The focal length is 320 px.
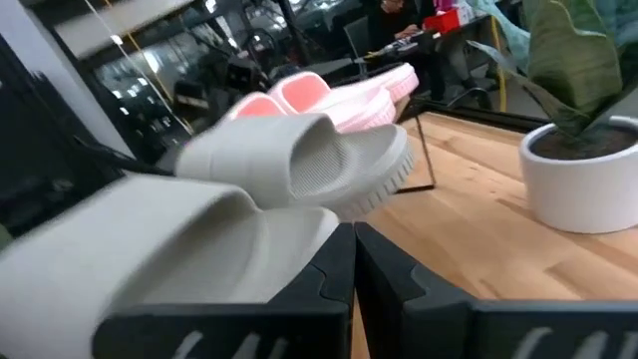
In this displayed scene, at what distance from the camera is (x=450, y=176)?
0.476 metres

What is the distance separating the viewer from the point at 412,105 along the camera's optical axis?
0.796m

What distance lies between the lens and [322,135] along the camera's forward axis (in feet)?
0.765

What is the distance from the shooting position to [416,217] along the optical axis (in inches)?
16.42

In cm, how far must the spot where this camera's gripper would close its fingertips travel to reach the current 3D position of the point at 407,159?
7.4

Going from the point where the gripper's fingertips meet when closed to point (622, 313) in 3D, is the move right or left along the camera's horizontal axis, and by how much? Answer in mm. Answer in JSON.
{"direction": "right", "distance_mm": 21}

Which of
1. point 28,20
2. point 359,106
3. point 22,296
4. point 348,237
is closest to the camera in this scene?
point 348,237

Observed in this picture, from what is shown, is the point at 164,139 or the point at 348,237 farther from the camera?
the point at 164,139

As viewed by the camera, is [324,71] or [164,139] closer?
[324,71]

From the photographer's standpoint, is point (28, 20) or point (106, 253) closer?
point (106, 253)

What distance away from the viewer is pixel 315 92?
39.8 centimetres

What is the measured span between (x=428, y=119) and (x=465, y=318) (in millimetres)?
738

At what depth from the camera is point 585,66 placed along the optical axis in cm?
23.0

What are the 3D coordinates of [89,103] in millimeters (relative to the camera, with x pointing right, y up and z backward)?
(-2367, 770, -3207)

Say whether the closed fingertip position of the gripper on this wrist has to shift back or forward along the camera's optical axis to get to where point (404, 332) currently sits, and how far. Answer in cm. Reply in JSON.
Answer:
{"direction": "back", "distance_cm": 5.1}

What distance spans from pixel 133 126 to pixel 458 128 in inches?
146.24

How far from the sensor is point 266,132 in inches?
7.54

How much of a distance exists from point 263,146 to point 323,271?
0.122 m

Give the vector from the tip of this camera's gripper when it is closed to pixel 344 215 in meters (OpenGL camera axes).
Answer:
(-0.001, 0.001, -0.054)

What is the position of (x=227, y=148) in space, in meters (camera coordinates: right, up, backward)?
(-0.056, 0.018, -0.186)

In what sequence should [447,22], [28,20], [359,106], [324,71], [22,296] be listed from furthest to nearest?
[28,20], [447,22], [324,71], [359,106], [22,296]

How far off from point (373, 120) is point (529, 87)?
14.0cm

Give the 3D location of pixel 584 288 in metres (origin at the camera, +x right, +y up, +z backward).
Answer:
(0.203, -0.085, -0.250)

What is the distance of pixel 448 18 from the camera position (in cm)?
234.3

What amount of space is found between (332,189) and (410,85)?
0.685 ft

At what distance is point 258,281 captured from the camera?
0.134 meters

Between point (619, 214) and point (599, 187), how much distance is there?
0.112 ft
